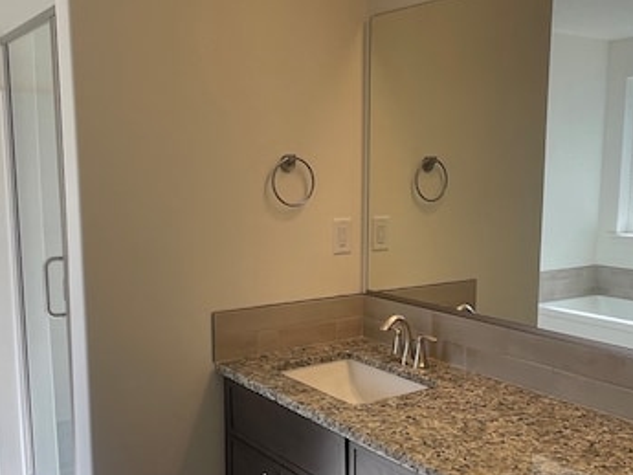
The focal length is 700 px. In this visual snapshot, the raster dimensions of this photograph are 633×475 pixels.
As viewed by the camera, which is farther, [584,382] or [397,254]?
[397,254]

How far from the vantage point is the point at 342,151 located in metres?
2.35

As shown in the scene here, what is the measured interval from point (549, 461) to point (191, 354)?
43.5 inches

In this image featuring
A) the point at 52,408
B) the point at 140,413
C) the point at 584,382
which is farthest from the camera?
the point at 52,408

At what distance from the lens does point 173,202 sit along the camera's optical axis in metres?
2.03

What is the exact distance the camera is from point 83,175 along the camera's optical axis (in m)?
1.89

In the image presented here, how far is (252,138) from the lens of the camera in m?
2.15

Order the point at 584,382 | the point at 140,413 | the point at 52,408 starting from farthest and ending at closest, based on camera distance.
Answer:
the point at 52,408 → the point at 140,413 → the point at 584,382

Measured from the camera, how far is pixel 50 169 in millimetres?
2636

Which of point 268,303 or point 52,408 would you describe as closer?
point 268,303

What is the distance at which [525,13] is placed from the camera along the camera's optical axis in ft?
6.28

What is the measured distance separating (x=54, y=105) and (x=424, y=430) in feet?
5.64

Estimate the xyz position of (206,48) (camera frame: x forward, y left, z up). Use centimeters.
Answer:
(205, 31, 54)

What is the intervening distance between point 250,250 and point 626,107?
3.73 ft

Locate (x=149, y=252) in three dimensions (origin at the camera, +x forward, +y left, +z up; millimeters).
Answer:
(2001, 468, -43)

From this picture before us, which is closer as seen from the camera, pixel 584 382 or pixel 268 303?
pixel 584 382

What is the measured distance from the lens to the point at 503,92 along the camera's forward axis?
6.83 ft

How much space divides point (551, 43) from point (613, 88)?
0.79 feet

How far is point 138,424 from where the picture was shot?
204 cm

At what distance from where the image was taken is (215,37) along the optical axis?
2.06 m

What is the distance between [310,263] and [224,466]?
27.5 inches

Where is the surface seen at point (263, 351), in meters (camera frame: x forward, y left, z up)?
(2.23, 0.17, -0.36)

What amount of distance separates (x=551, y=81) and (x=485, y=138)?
29 centimetres
